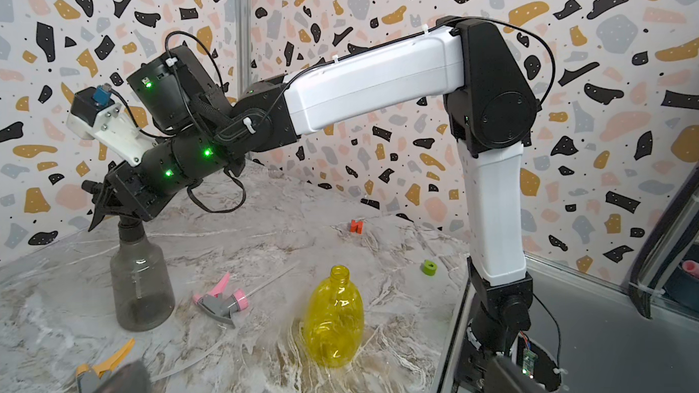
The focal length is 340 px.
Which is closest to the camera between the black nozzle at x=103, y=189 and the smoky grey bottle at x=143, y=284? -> The black nozzle.
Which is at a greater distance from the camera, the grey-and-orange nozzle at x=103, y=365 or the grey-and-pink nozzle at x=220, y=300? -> The grey-and-pink nozzle.
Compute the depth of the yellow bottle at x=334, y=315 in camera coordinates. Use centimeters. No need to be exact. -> 47 cm.
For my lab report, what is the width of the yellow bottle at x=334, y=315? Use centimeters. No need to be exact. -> 9 cm.
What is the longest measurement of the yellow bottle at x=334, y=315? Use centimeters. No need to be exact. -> 13 cm.
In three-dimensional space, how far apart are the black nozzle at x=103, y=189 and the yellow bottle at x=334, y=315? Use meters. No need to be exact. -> 0.33 m.
